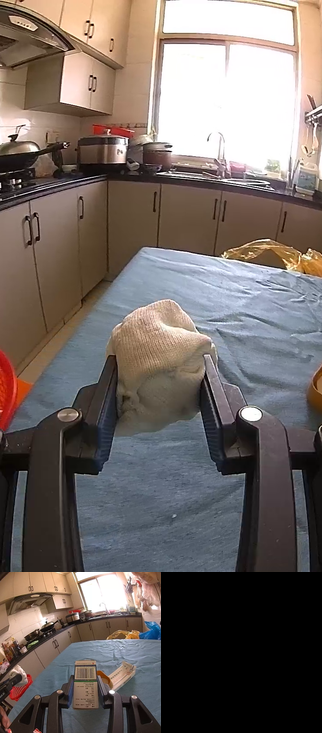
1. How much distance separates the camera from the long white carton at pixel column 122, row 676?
The camera depth at the long white carton at pixel column 122, row 676 is 7.7 inches.
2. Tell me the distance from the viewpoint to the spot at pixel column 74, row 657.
The estimated depth of the spot at pixel column 74, row 657 from the camera is 15.9 inches.
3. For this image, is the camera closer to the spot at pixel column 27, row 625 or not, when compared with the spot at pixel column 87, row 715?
Nope.
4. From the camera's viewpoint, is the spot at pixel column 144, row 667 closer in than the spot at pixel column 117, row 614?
Yep.
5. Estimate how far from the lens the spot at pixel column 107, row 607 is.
In camera coordinates, the spot at pixel column 107, row 607 has a depth of 65.4 inches.
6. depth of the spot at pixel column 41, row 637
From the lens, the spot at pixel column 41, row 637 is about 46.1 inches away.
